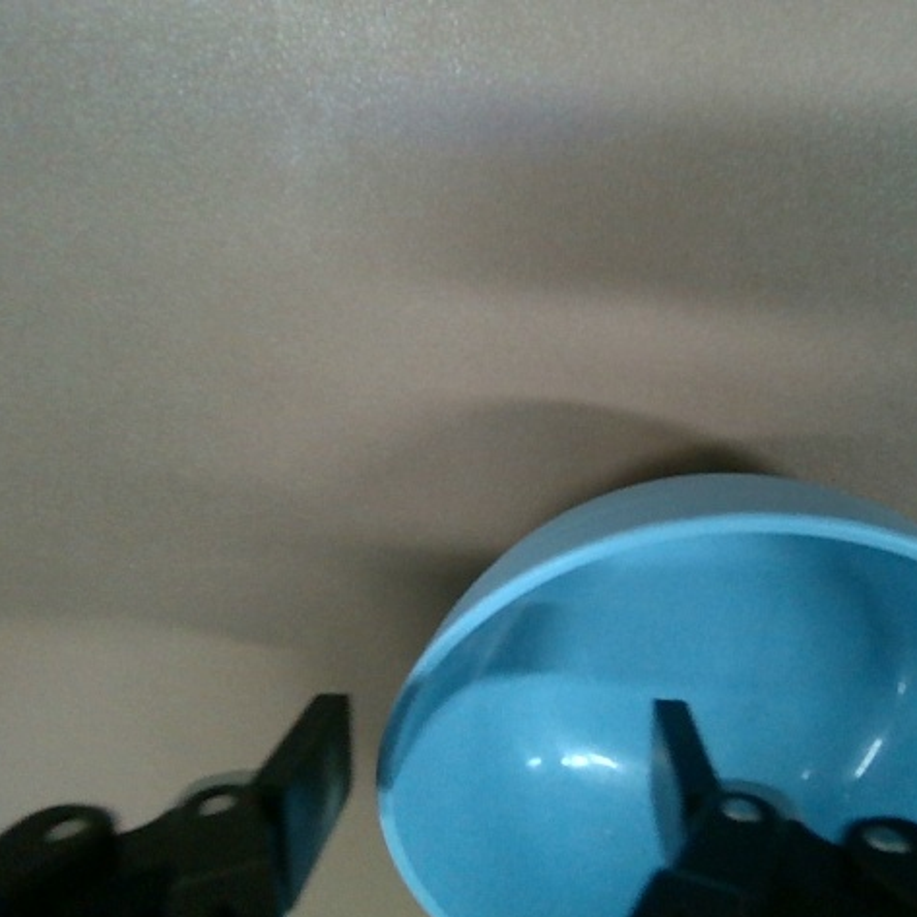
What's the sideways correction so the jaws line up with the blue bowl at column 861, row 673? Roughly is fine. From here, 9 cm to the right.
